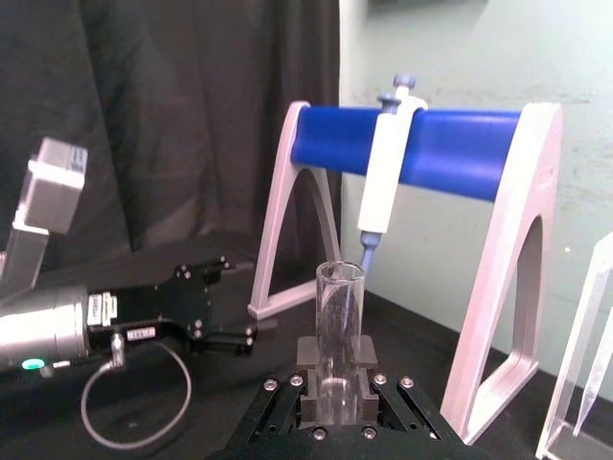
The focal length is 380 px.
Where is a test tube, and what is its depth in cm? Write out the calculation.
Pixel: (346, 283)
Opposite edges: (317, 343), (359, 343)
Apparent size = 359 - 317 = 42 px
Real size: about 1.6 cm
Distance = focal length * real size / apparent size = 380 * 1.6 / 42 = 14.5 cm
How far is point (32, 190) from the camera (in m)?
0.206
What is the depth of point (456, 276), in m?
0.790
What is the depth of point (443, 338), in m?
0.476
